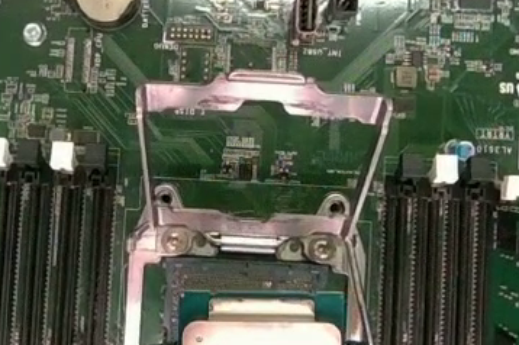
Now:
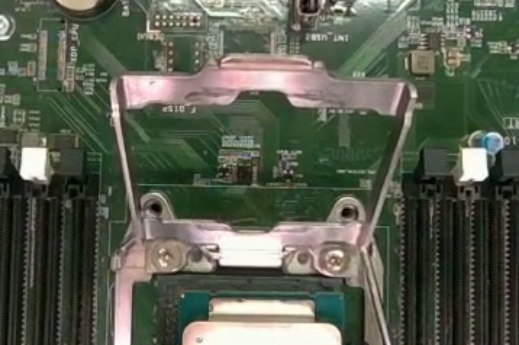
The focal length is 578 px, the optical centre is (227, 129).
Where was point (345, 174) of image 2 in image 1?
[334, 174]
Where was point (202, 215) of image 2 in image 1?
[207, 205]
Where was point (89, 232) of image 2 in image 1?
[107, 218]
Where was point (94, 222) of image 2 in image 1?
[112, 209]
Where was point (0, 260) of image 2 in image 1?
[28, 239]
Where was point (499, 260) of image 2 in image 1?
[467, 254]
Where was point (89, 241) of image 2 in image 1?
[106, 225]
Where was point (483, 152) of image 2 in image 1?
[455, 159]
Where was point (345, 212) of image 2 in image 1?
[333, 207]
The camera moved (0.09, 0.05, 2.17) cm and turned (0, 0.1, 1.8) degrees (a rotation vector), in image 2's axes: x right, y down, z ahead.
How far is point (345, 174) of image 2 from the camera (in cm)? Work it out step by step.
In image 1: (334, 174)
Lens distortion: small
Corrected for the turn = (334, 174) rotated by (0, -0.1, -1.8) degrees = (334, 171)
Shift in x = 334 - 345 = -11 px
Pixels from centre = 334 - 227 = 107 px
Depth = (focal length * move right - pixels from centre * move ahead) / shift = (578 * 0.09 - 107 * 2.17) / (-11) = (52.02 - 232.19) / (-11) = -180.17 / (-11) = 16.4 cm
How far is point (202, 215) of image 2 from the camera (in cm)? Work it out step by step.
In image 1: (207, 205)
Lens distortion: small
Corrected for the turn = (207, 205) rotated by (0, -0.1, -1.8) degrees = (208, 206)
Shift in y = 206 - 215 = -9 px, too small to triangulate
Estimated depth ~ 16.5 cm
